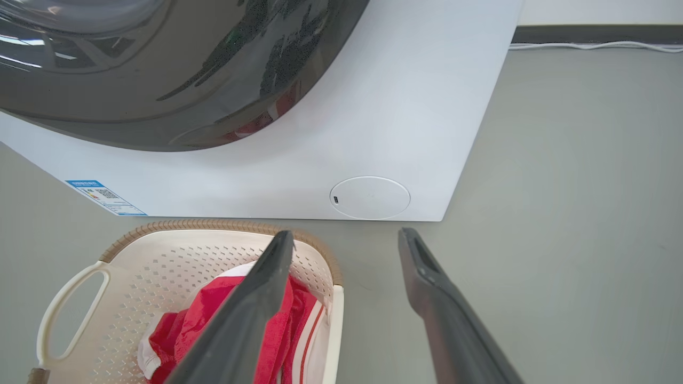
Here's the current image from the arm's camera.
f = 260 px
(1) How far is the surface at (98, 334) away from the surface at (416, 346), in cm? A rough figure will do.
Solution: 38 cm
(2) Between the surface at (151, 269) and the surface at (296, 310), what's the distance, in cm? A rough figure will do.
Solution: 20 cm
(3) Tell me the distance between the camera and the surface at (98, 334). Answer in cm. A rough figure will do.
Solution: 29 cm
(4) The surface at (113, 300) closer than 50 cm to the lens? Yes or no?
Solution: Yes
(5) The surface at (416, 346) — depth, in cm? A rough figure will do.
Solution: 33 cm
